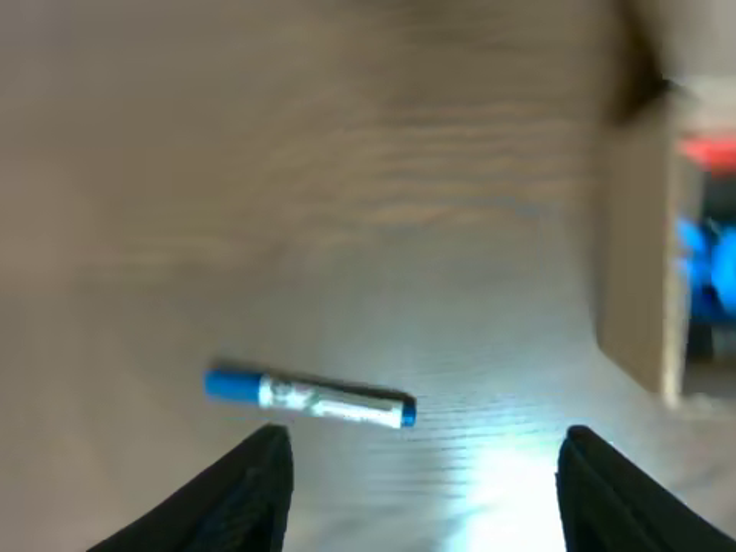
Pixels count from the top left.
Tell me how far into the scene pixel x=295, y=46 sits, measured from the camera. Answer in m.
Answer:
0.320
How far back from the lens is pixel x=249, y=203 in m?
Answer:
0.333
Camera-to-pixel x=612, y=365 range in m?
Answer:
0.306
